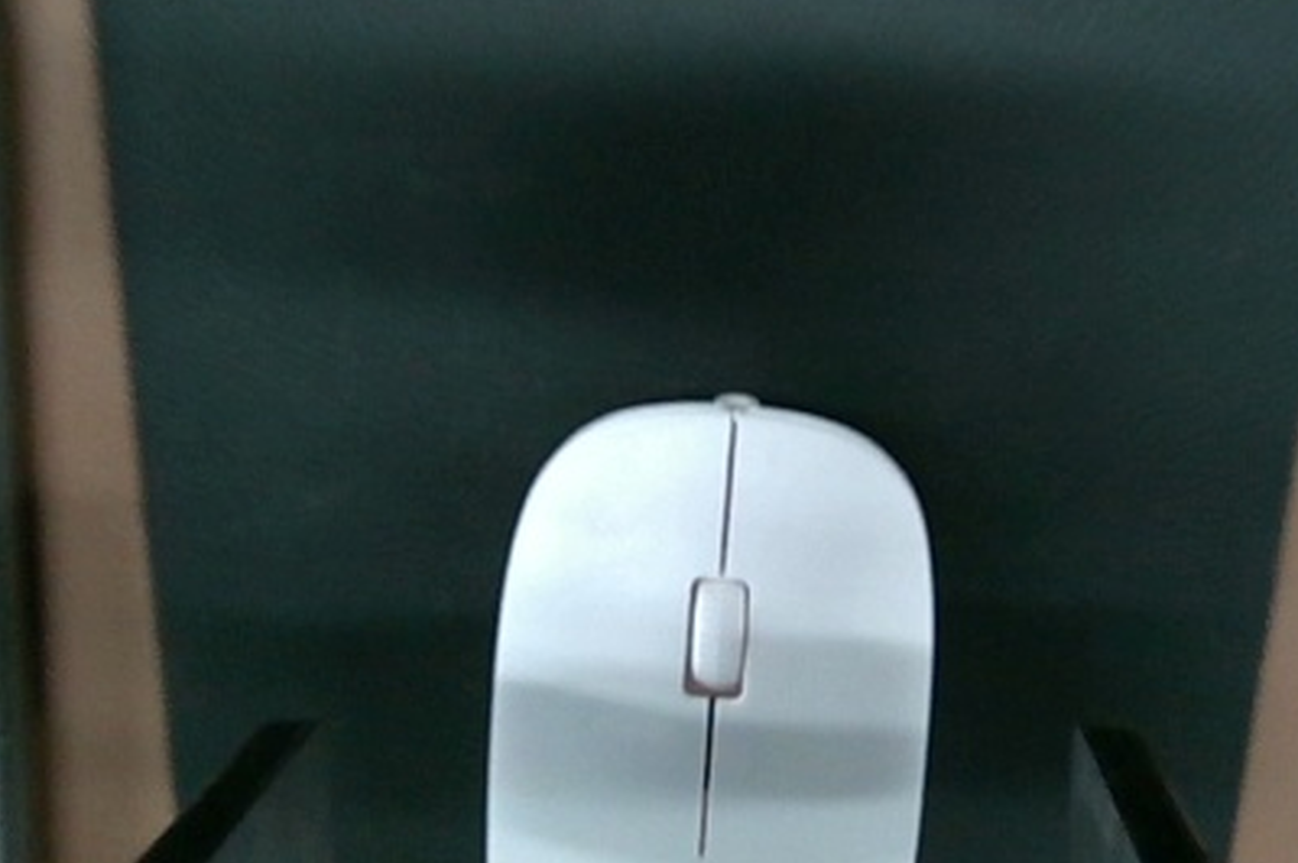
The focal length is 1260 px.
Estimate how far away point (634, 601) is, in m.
0.165
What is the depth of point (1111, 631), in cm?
18.3
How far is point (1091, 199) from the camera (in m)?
0.166
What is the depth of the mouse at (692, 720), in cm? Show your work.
Physical size ≈ 5.8 cm
Endpoints: (491, 720), (929, 720)
Size in pixels = 929 - 491 = 438 px
Depth = focal length · physical size / size in pixels = 1260 · 5.8 / 438 = 16.7 cm
